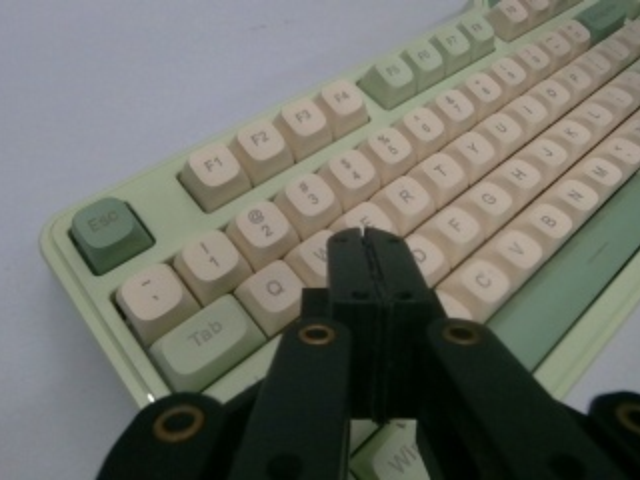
Q1. Of the dark green Esc key at (111, 233) and point (65, 171), which sits deeper in the scene?
1) point (65, 171)
2) the dark green Esc key at (111, 233)
A1. 1) point (65, 171)

Q2. Measure how far point (53, 163) and the dark green Esc key at (111, 233) are from each other.
1) 9cm
2) 49cm
3) 28cm
4) 16cm
A2. 1) 9cm

Q3. depth from camera for the Tab key at (203, 337)
1) 12cm
2) 26cm
3) 54cm
4) 6cm
A3. 1) 12cm

Q4. When you look at this picture and think about how far things are from the camera, which would you say is nearer, point (119, 303) or point (429, 129)?
1) point (119, 303)
2) point (429, 129)
A4. 1) point (119, 303)

Q5. Please tell me the depth of point (21, 117) as seen from the camera.
1) 20cm
2) 10cm
3) 14cm
4) 29cm
A5. 1) 20cm

Q6. How far apart, point to point, are the Tab key at (203, 337) and point (21, 117)?
1) 23cm
2) 11cm
3) 16cm
A6. 3) 16cm

Q7. Which of these two is further from the camera: point (53, 163), point (621, 283)?
1) point (53, 163)
2) point (621, 283)
A7. 1) point (53, 163)

Q8. Depth to point (81, 231), please.
1) 29cm
2) 43cm
3) 13cm
4) 19cm
A8. 3) 13cm

